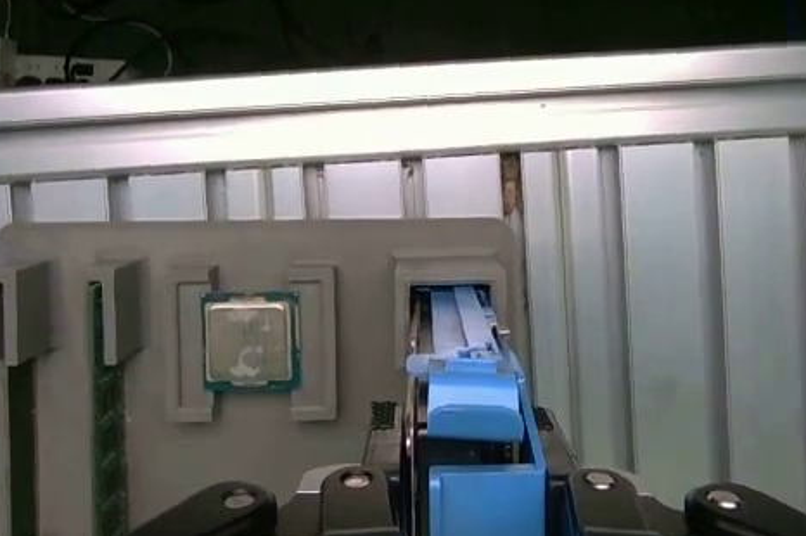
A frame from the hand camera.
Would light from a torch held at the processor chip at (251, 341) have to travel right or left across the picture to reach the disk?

right

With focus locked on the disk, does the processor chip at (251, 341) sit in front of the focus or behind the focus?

behind the focus

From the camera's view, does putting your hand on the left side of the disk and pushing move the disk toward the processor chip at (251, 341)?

no

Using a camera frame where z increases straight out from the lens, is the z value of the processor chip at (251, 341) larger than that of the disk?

yes

